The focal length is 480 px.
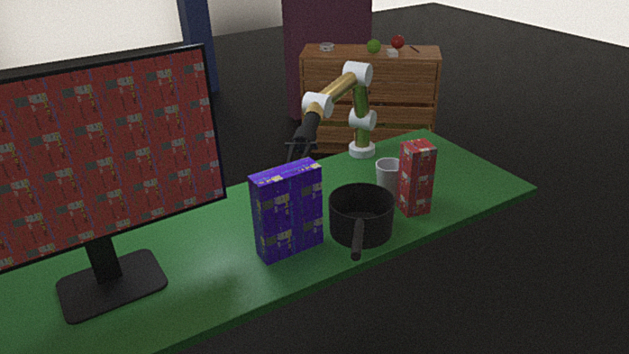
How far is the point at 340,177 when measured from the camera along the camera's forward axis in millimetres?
1506

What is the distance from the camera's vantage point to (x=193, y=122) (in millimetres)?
1048

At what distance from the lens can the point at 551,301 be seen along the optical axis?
73.47 inches

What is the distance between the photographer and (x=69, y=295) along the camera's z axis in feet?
3.507

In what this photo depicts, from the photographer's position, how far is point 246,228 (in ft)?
4.217

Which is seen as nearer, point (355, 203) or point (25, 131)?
point (25, 131)

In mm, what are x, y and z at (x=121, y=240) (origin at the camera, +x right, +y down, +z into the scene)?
(-503, 165, 1257)

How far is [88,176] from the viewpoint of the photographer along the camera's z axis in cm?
97.3

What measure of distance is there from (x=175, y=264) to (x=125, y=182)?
0.255 m

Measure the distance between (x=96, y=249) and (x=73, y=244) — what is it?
0.180 feet

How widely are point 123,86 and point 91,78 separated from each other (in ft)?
0.187

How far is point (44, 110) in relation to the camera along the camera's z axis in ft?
2.893

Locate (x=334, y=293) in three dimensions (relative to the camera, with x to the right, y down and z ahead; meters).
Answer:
(0.083, 0.475, 1.944)

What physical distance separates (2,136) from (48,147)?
0.074 metres

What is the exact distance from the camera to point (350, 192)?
1.297 meters

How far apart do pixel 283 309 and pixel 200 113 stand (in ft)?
3.495

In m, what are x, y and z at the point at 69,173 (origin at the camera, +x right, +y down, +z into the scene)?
(-0.478, -0.006, 0.951)

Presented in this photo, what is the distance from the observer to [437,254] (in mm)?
2135

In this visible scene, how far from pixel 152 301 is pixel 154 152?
1.076 feet
